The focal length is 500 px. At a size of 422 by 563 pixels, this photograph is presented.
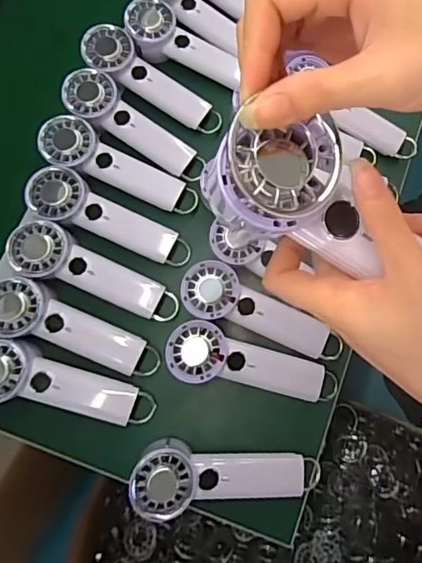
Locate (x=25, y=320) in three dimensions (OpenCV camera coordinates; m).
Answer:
(-0.195, 0.034, 0.599)

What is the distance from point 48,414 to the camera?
612 millimetres

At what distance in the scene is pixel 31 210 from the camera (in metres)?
0.594

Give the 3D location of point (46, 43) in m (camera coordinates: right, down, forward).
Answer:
(-0.244, -0.358, 0.740)

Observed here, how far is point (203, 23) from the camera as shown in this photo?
63.0 cm

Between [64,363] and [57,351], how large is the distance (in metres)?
0.016

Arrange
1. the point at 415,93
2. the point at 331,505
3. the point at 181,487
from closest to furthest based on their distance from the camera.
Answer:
the point at 415,93 < the point at 181,487 < the point at 331,505

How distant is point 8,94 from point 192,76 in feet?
0.941

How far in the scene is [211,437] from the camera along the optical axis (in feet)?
2.028

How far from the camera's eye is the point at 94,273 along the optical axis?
0.615 metres

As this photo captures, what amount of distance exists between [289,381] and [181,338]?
0.130 metres

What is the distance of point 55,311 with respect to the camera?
609 mm

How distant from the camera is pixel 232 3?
2.115 ft

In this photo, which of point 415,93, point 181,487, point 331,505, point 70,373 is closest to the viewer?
point 415,93

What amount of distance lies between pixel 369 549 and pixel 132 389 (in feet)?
2.372

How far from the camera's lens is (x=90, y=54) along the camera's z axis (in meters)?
0.602

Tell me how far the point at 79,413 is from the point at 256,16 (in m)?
0.513

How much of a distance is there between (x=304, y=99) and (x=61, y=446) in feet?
1.738

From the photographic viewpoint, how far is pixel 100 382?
618 mm

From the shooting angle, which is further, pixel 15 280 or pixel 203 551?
pixel 203 551

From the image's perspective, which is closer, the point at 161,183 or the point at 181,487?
the point at 181,487

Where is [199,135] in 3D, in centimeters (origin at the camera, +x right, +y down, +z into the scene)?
(-1.5, -19.2, 63.4)
